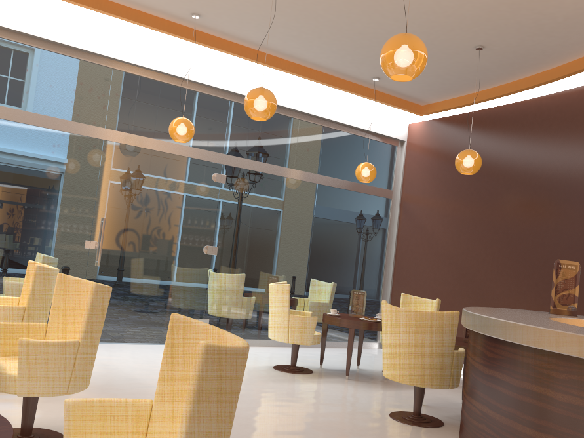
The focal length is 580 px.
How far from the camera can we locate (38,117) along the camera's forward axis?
22.1 ft

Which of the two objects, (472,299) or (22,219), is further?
(472,299)

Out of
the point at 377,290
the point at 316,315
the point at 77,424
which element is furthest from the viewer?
the point at 377,290

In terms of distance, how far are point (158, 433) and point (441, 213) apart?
741cm

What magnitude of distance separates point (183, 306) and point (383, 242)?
365 centimetres

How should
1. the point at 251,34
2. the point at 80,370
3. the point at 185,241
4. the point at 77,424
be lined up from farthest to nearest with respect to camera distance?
the point at 185,241 > the point at 251,34 > the point at 80,370 > the point at 77,424

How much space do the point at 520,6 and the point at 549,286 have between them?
338cm

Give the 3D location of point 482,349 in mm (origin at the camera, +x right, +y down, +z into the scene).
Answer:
(1059, 727, 3227)

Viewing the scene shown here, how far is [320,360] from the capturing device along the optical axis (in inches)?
283

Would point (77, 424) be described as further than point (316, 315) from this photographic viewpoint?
No

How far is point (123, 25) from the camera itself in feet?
23.1

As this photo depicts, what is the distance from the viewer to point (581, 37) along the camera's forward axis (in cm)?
628

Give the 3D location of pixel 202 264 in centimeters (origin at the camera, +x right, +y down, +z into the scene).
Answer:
(-121, 62, 788)

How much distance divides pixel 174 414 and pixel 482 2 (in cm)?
512

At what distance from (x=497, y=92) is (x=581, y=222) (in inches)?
88.1

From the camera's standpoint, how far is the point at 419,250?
9266mm

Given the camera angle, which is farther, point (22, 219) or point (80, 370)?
point (22, 219)

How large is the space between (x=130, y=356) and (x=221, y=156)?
9.73 ft

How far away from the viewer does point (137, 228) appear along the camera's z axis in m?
7.38

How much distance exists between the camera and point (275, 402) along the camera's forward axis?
5.20m

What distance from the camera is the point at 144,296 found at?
24.4 ft

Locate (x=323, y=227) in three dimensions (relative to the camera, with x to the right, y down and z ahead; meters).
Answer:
(0.49, 0.14, 9.00)

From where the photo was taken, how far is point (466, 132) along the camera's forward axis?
879cm
